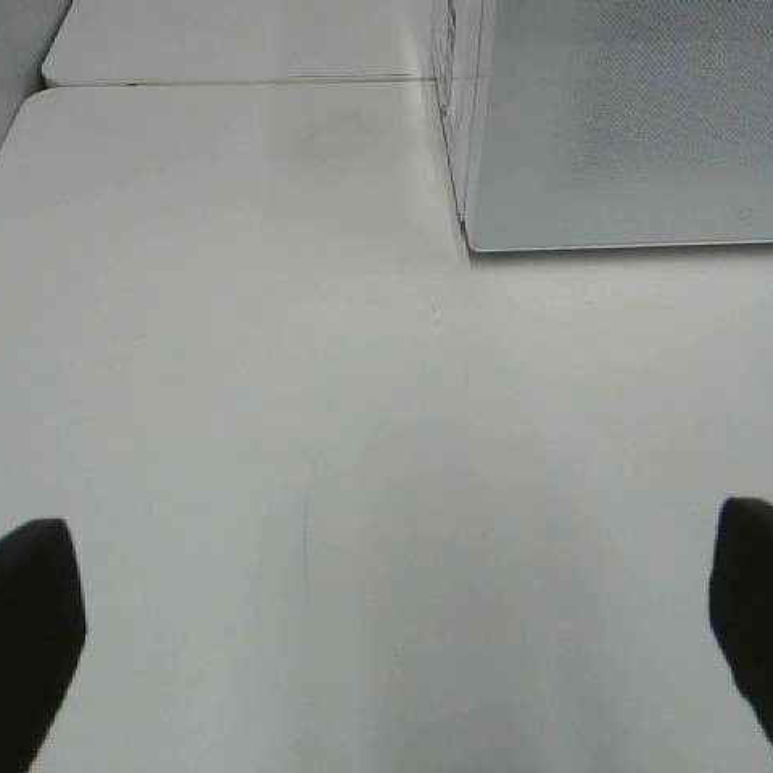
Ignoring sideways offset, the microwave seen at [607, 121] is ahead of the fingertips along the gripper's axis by 14.7 in.
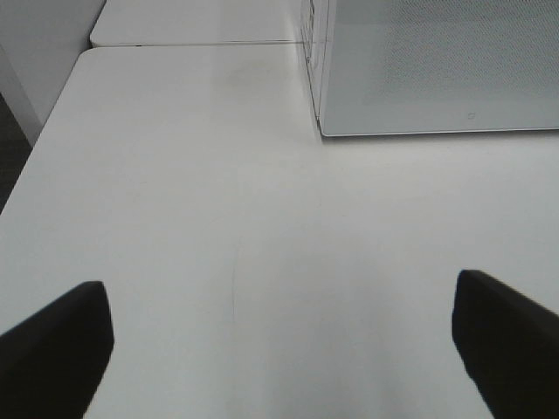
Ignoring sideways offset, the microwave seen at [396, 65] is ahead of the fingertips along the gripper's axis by 14.8 in.
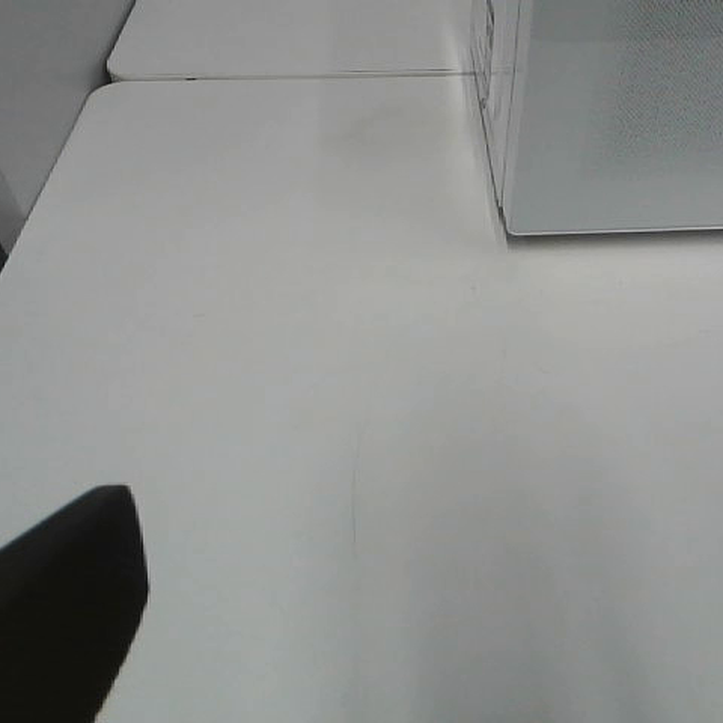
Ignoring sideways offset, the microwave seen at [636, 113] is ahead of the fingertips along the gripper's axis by 14.7 in.
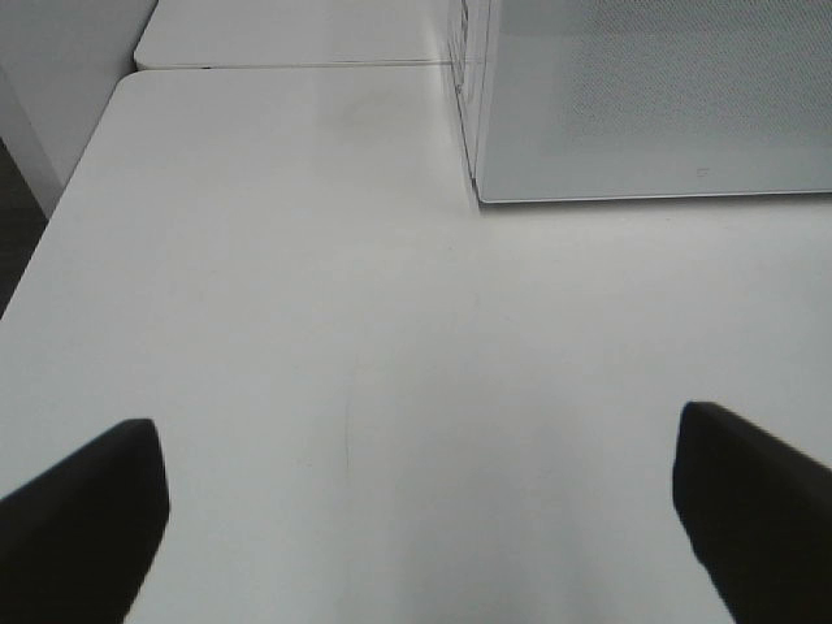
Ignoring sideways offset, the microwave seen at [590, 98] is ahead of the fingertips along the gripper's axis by 14.7 in.
